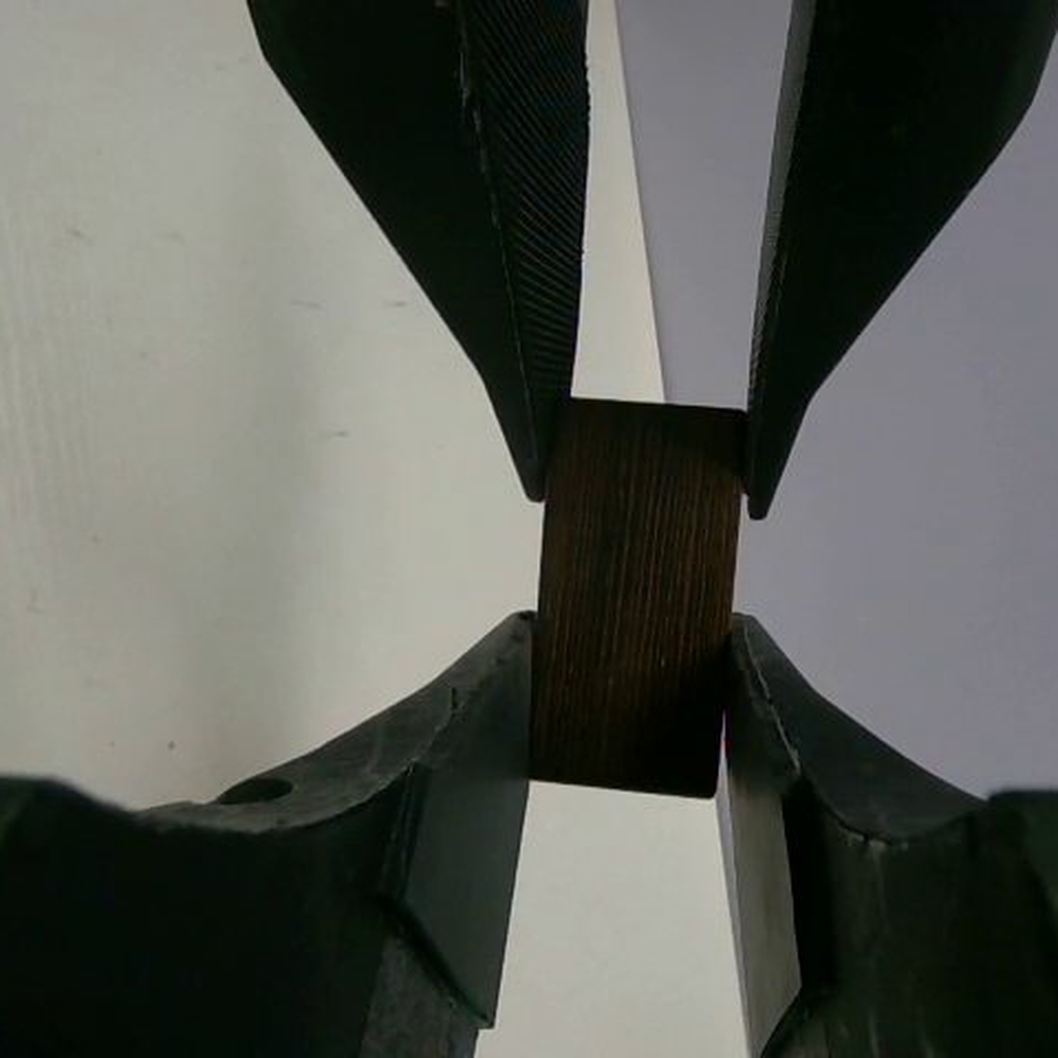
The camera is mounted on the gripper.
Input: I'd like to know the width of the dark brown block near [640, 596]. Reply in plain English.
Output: Looks like 1.2 inches.
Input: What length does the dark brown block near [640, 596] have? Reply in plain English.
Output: Somewhere around 2.3 inches.
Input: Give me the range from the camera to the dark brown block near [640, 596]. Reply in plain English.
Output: 5.3 inches or so.
